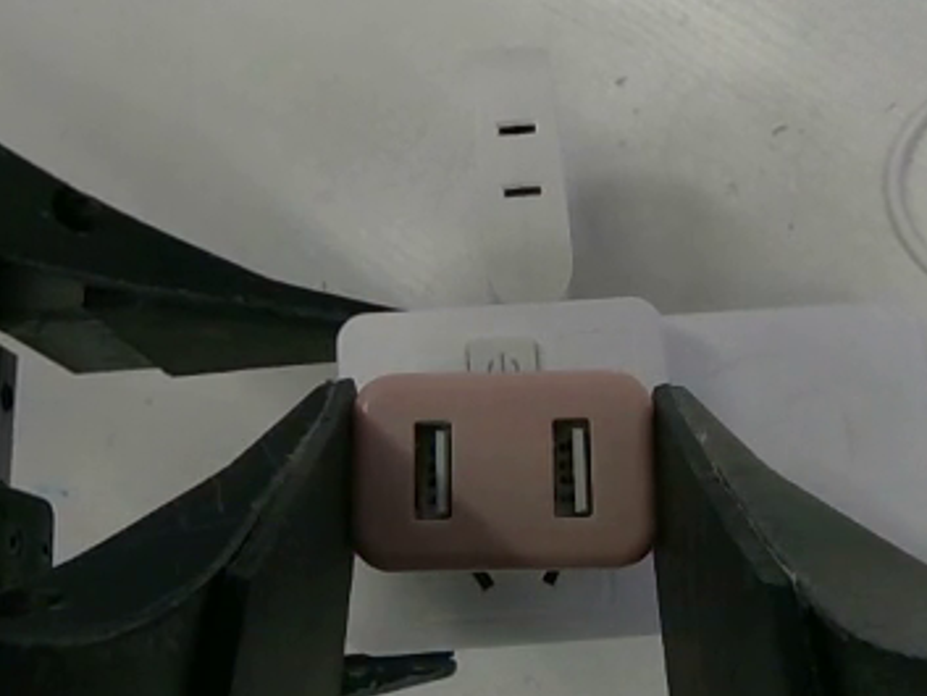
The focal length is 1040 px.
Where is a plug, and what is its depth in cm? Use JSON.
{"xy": [484, 474], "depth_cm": 13.2}
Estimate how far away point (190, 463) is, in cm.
32.8
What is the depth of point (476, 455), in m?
0.13
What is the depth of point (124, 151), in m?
0.34
